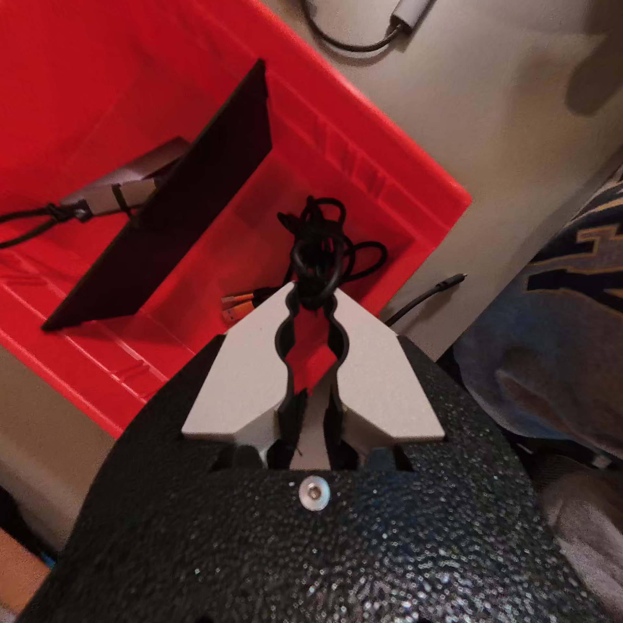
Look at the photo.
### How far is point (611, 410) from where the picture was taken?
0.198 m

### what depth is point (274, 147) at
0.215 m

### Now find how far point (345, 280) is from point (403, 589).
0.186 m

### What is the distance between the camera and point (365, 59)?
0.221 m

